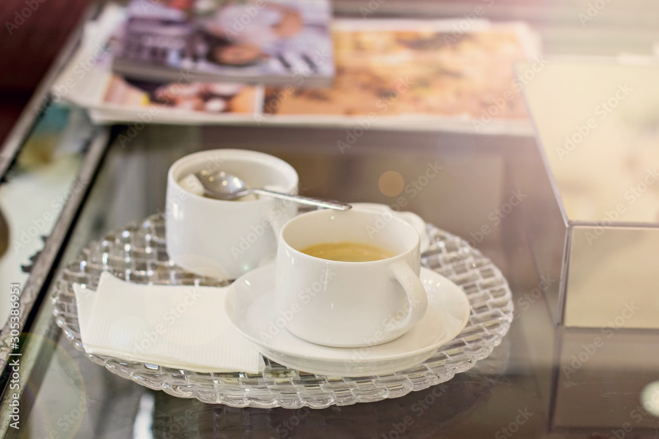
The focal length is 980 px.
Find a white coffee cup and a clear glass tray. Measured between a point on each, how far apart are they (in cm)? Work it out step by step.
White coffee cup: at (349, 284), depth ≈ 57.6 cm
Clear glass tray: at (279, 379), depth ≈ 58.9 cm
Offset across the image ≈ 7.2 cm
Depth offset = 58.9 - 57.6 = 1.3 cm
Distance = √(offset across the image² + depth offset²) = √(7.2² + 1.3²) = 7.3 cm
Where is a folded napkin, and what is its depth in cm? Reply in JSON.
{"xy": [163, 326], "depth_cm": 62.4}
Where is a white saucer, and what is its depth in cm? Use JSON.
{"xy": [344, 361], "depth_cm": 57.6}
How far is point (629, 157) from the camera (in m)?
0.77
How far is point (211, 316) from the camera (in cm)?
63.7
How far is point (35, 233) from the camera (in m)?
0.74
